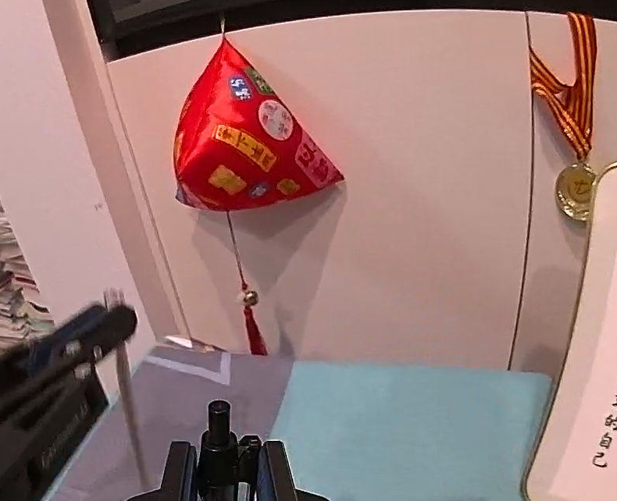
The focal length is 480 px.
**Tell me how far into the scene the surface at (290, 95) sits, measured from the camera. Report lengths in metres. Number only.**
0.557

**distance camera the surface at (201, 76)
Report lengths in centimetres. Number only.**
52.6

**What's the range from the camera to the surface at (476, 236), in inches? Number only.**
22.9

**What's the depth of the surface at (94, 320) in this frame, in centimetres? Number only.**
21.3

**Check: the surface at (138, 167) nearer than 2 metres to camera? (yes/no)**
Yes

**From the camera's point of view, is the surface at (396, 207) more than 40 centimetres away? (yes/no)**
Yes

